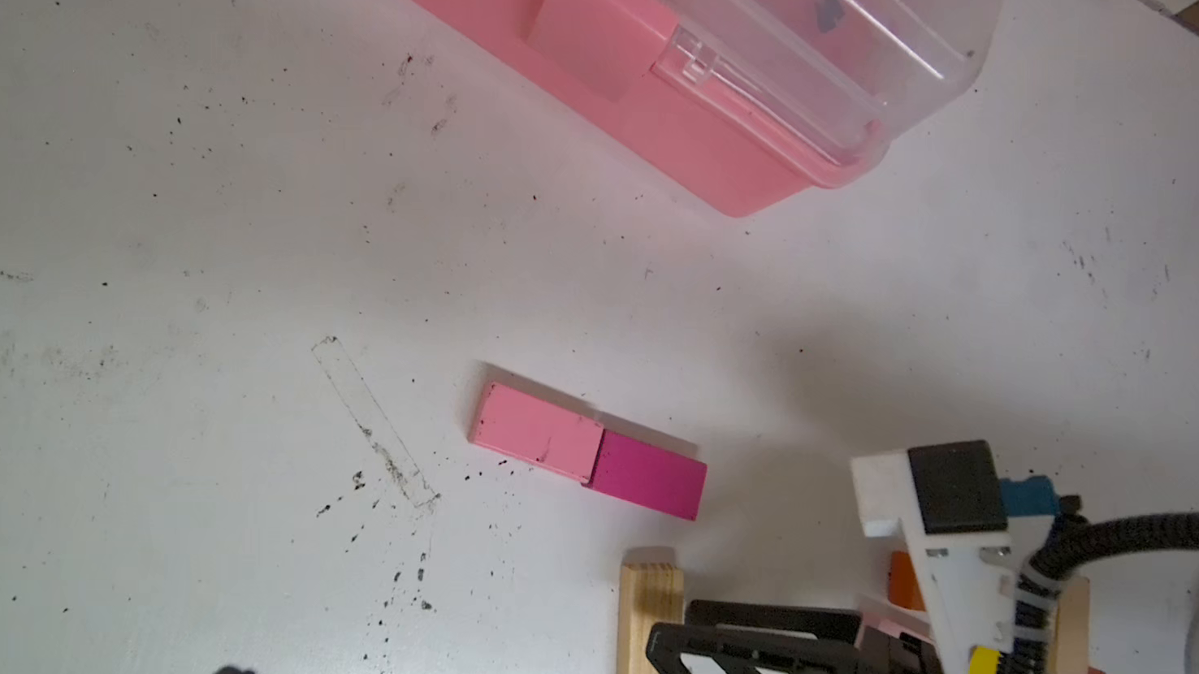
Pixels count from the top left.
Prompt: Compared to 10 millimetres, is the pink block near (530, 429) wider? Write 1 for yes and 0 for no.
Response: 1

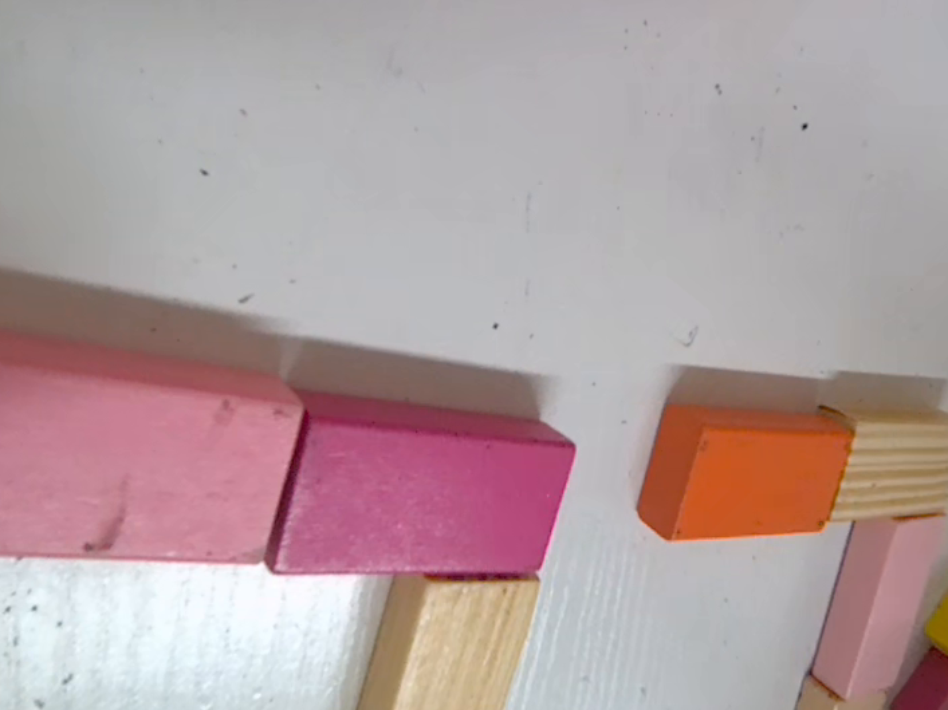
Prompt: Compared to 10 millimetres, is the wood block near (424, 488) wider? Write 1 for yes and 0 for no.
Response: 1

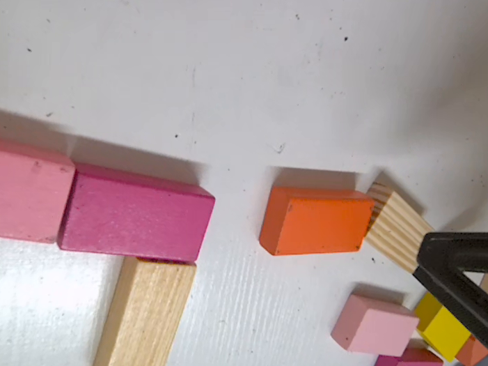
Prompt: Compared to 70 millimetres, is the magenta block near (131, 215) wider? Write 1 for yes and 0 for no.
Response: 0

